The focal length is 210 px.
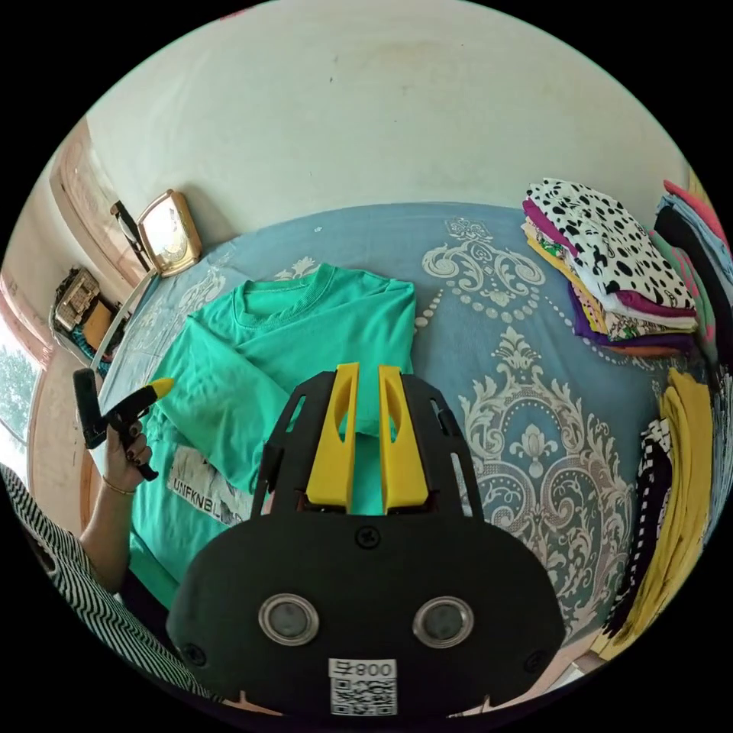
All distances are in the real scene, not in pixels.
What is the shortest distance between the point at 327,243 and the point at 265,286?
230mm

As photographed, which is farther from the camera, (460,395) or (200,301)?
(200,301)

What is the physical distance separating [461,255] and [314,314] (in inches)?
15.03

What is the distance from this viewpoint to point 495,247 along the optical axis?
0.453 metres

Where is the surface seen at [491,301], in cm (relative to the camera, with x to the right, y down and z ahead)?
(24.2, -13.9, 37.2)

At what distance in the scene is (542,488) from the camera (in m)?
0.211

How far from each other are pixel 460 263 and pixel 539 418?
37.4cm

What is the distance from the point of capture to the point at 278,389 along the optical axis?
35.2 centimetres

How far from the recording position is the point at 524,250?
17.03 inches

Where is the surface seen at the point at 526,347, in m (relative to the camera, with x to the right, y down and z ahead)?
(0.275, -0.044, 0.314)

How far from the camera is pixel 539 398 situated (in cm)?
27.0

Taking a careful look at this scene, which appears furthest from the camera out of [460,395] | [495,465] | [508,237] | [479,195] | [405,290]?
[479,195]

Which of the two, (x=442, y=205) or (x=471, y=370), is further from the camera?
(x=442, y=205)

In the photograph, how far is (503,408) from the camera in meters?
0.277

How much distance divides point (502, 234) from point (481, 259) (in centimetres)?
18.0

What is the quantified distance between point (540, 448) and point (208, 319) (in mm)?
823

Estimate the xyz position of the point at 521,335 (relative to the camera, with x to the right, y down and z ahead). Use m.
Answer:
(0.275, -0.066, 0.326)

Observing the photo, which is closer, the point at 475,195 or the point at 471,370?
the point at 471,370

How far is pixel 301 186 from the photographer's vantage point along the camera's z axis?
2.065ft

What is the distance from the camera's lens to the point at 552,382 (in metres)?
0.275

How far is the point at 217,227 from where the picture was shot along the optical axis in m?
0.776

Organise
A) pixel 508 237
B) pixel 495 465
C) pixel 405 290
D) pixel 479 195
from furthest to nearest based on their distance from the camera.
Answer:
1. pixel 479 195
2. pixel 508 237
3. pixel 405 290
4. pixel 495 465

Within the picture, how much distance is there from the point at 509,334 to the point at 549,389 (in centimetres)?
12.1
